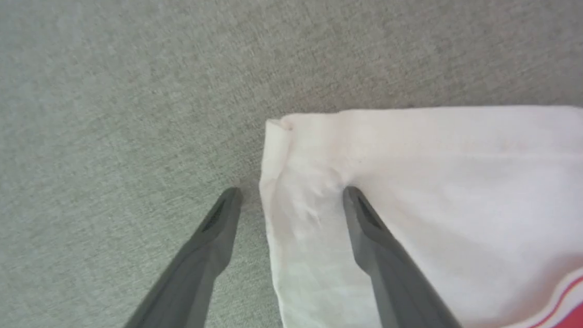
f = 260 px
the spot at (144, 92) z distance from camera: 10.3 centimeters.
depth to the spot at (273, 138): 9.8 centimeters.
the spot at (323, 205) depth (from camera): 9.9 centimeters.
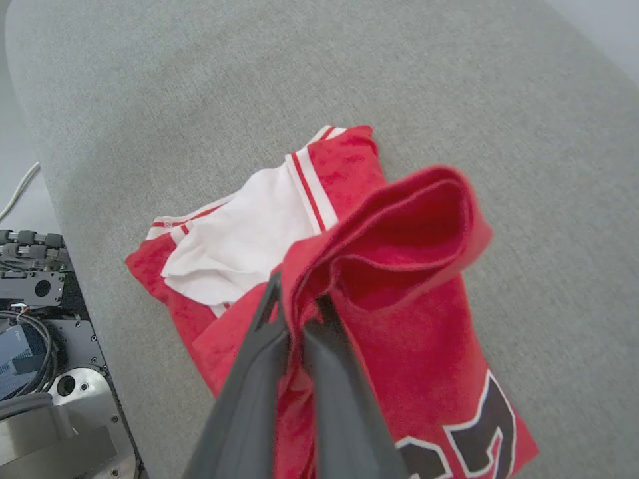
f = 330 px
the spot at (149, 445) z distance from camera: 21.8 centimeters.
depth to the spot at (614, 126): 26.5 centimeters.
the spot at (542, 249) depth (from camera): 22.7 centimeters.
